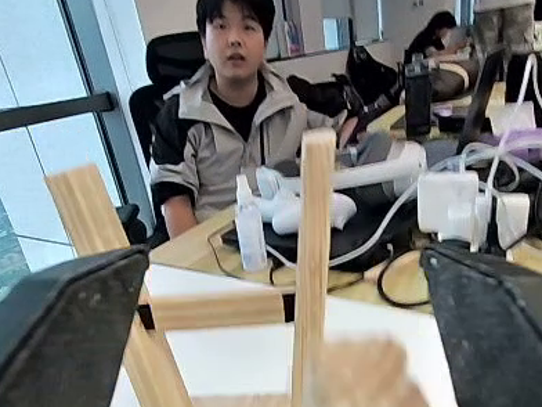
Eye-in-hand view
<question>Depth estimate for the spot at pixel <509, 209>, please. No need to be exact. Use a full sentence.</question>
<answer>The spot at pixel <509, 209> sits 49 cm from the camera.</answer>
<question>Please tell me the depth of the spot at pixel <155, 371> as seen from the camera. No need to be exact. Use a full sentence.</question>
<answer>The camera is separated from the spot at pixel <155, 371> by 27 cm.</answer>
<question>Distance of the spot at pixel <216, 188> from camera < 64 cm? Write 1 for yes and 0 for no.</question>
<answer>0</answer>
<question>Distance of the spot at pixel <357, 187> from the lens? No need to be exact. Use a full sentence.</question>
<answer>From the look of it, the spot at pixel <357, 187> is 67 cm from the camera.</answer>
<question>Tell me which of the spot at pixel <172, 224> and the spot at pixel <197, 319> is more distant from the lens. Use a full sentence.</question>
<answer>Between the spot at pixel <172, 224> and the spot at pixel <197, 319>, the more distant from the lens is the spot at pixel <172, 224>.</answer>
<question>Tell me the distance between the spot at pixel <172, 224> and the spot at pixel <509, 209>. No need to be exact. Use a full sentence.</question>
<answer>The direct distance between the spot at pixel <172, 224> and the spot at pixel <509, 209> works out to 80 cm.</answer>
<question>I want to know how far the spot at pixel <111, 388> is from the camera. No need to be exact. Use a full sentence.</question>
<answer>Measured from the camera, the spot at pixel <111, 388> is 8 cm away.</answer>
